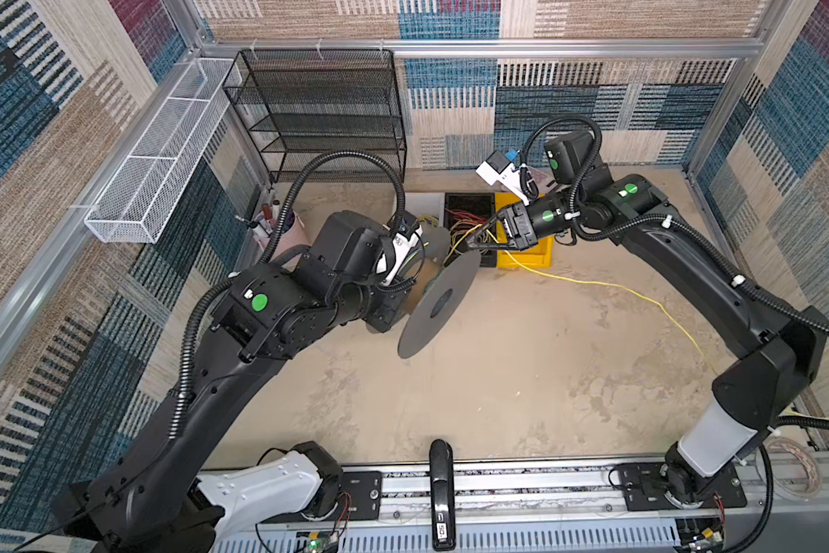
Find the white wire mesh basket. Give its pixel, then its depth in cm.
(140, 199), 71.8 cm
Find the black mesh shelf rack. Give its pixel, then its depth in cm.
(291, 101), 108.5 cm
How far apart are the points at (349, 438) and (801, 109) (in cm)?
107.1
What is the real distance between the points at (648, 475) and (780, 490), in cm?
20.7
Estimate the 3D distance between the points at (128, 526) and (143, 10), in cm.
83.1
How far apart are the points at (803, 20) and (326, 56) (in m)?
0.96
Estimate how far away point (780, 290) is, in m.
0.95
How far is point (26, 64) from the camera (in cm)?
58.1
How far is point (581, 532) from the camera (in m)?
0.71
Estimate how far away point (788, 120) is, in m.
0.91
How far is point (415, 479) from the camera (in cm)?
77.7
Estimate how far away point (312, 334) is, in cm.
42.3
